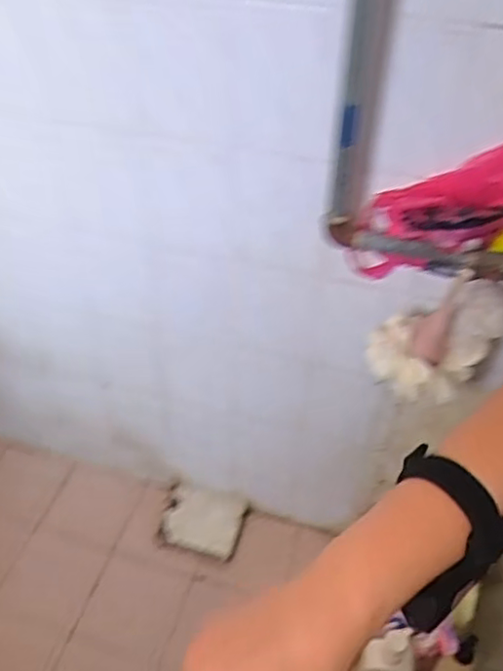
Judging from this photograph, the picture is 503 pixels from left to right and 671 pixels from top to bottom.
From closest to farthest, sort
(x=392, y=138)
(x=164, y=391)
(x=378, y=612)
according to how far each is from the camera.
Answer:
(x=378, y=612) → (x=392, y=138) → (x=164, y=391)

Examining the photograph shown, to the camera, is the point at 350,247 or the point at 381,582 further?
the point at 350,247

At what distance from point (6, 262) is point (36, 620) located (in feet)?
2.67

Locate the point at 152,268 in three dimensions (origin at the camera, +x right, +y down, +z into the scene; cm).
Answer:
(-19.6, -13.2, 124.6)

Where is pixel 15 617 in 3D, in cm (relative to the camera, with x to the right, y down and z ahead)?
(-53.0, 63.3, 140.0)

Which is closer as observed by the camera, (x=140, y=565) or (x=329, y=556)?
(x=329, y=556)

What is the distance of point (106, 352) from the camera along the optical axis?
1459 millimetres

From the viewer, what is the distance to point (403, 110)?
0.87 meters

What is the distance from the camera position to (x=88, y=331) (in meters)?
1.42

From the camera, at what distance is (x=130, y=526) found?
1647mm

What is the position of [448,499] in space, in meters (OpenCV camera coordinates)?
(0.114, 0.095, 0.362)

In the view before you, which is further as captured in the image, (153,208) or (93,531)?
(93,531)

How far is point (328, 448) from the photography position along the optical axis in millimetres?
1363

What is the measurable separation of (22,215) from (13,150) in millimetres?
136

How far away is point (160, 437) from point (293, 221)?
0.70m

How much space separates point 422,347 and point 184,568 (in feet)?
3.02

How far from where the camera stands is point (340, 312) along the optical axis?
1.14m

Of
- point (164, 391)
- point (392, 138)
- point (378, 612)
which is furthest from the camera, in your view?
point (164, 391)

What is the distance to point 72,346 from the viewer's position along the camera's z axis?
58.28 inches

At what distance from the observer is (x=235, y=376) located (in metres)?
1.35

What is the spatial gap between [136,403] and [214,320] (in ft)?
1.25

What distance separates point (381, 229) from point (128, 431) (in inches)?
37.83

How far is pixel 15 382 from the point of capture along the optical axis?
1.64m
